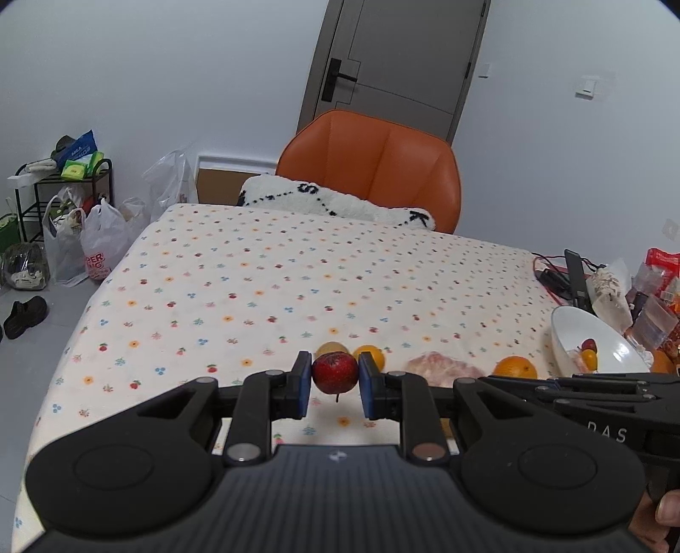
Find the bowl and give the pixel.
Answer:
[616, 353]

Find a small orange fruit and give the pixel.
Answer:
(375,354)

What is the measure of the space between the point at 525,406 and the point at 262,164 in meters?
1.66

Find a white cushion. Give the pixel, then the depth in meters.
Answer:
[336,201], 0.726 meters

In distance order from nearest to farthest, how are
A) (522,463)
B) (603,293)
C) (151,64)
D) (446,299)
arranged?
(522,463)
(446,299)
(603,293)
(151,64)

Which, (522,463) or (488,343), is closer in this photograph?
(522,463)

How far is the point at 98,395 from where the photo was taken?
152mm

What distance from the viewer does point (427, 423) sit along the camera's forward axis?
2.80 inches

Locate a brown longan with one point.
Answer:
[331, 348]

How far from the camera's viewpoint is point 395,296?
1.089 ft

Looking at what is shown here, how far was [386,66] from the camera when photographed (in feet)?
4.39

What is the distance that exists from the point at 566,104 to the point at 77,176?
86.61 inches

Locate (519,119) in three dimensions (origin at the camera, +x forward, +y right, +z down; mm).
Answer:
(1124, 832, -756)

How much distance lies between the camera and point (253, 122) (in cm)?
140.2

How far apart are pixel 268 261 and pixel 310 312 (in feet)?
0.29

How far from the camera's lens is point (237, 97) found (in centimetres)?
130.7

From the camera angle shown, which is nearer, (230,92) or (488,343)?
(488,343)

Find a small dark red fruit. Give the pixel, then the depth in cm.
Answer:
(334,372), 14.1 cm

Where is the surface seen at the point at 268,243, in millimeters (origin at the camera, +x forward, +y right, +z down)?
(368, -82, -50)

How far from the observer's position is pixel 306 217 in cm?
46.1

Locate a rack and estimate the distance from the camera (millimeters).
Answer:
(110,186), 1341 millimeters

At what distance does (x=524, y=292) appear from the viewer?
42.9 centimetres

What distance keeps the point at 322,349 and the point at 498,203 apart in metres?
1.38
